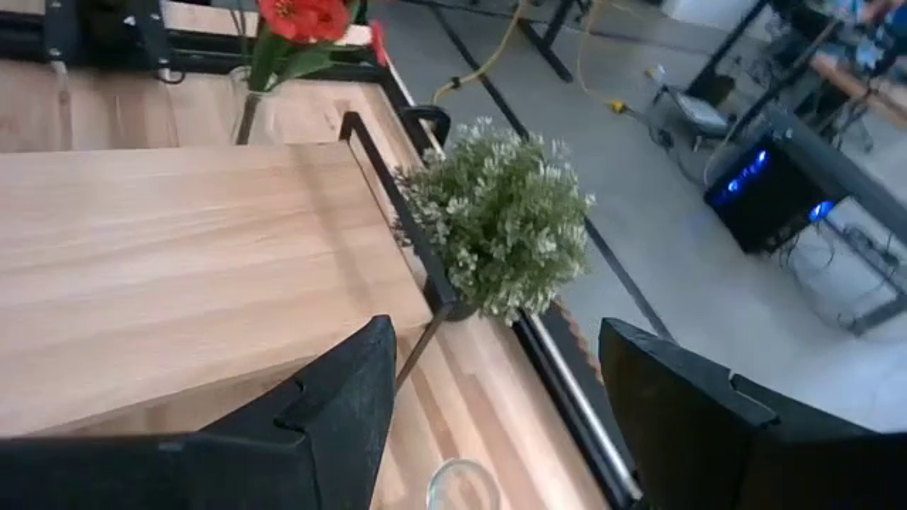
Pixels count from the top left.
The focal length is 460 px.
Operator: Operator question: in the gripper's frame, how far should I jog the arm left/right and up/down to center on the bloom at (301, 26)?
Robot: It's 13.0 cm left and 9.6 cm up in the gripper's frame.
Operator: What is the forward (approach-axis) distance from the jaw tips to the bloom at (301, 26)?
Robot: Roughly 27.6 cm ahead of the tips.
